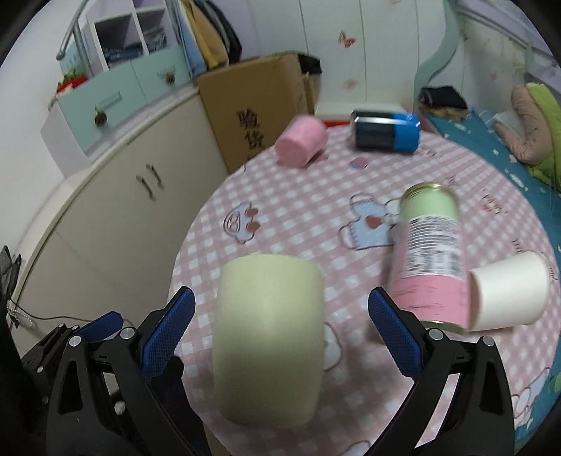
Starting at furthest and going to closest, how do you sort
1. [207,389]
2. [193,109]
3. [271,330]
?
[193,109] → [207,389] → [271,330]

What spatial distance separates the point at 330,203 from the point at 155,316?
22.9 centimetres

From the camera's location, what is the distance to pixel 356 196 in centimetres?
26.2

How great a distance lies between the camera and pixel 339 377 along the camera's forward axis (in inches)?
5.38

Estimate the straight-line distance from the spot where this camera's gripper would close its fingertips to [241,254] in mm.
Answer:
117

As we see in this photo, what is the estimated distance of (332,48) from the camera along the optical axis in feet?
3.520

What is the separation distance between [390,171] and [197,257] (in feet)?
0.953

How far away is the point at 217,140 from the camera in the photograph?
107.5 centimetres

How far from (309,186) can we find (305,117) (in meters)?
0.119

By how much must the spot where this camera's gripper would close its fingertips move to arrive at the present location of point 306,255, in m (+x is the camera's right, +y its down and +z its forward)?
(0.026, -0.009, 0.092)

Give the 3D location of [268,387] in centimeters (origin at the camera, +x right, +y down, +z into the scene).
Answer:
(-0.6, 7.8, 8.6)

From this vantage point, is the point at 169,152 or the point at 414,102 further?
the point at 414,102

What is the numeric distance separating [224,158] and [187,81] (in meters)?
0.511

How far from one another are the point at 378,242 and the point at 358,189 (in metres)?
0.087

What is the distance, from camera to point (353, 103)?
132.8 cm

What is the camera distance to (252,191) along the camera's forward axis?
308 millimetres

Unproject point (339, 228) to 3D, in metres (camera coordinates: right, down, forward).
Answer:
(0.066, 0.000, 0.236)

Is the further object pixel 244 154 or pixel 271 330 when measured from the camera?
pixel 244 154

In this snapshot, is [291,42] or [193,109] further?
[291,42]

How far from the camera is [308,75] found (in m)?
1.076

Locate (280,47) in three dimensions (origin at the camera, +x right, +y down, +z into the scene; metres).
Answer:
(0.003, -1.282, 1.137)

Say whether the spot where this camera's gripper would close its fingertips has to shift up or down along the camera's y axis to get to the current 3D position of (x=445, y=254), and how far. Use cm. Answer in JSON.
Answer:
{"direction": "up", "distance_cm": 1.9}

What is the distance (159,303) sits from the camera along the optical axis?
2.550 ft

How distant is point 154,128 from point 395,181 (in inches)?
33.12

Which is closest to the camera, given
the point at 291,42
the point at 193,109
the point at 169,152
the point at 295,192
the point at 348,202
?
the point at 348,202

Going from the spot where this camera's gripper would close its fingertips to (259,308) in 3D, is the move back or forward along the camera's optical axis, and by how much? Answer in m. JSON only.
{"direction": "back", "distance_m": 0.023}

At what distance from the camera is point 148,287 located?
718mm
